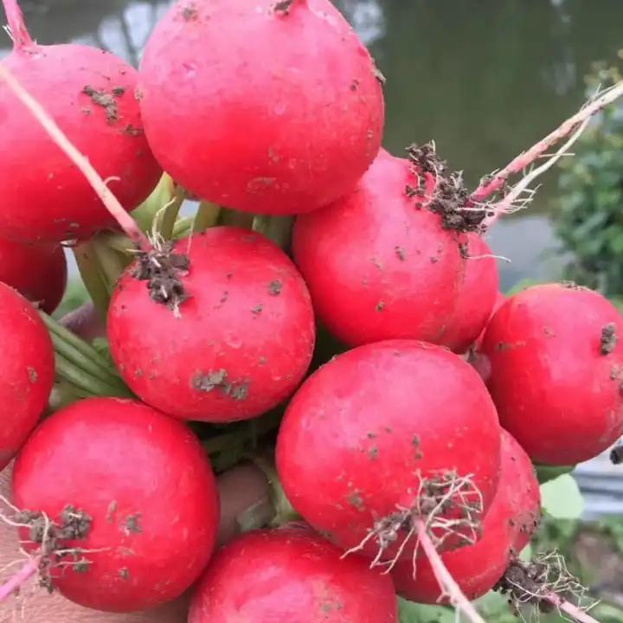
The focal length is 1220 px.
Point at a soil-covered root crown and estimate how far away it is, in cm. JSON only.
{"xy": [436, 515], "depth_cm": 19.6}
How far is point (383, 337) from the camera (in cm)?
21.6
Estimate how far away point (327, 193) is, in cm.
20.8
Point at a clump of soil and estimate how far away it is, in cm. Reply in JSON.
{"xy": [445, 191], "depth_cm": 21.7}
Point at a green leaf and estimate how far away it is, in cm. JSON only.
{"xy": [562, 497], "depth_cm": 38.7}
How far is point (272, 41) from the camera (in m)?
0.195
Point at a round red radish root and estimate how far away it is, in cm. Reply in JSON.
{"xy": [385, 437], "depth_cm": 19.8}
